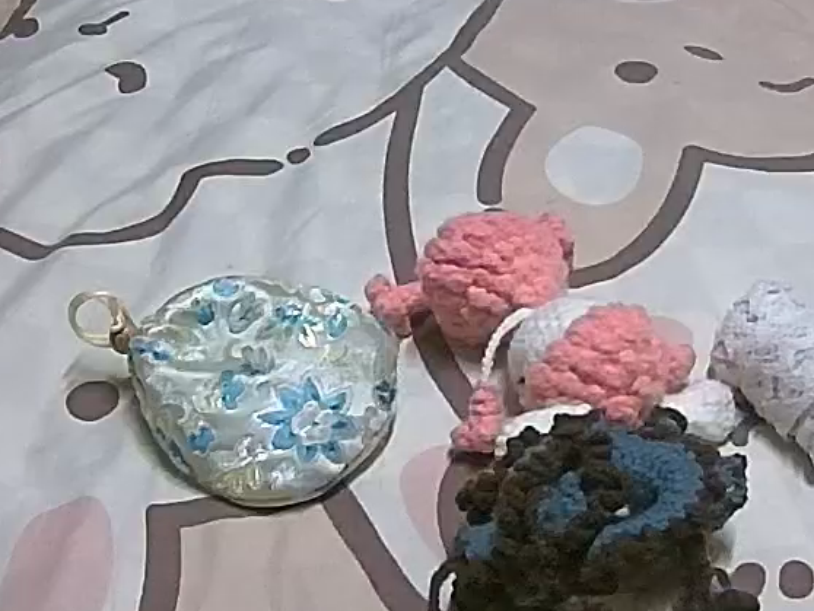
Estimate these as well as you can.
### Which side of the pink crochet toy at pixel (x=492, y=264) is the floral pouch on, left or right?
left

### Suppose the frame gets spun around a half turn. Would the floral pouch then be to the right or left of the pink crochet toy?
right

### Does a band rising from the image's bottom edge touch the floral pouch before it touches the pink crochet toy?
yes

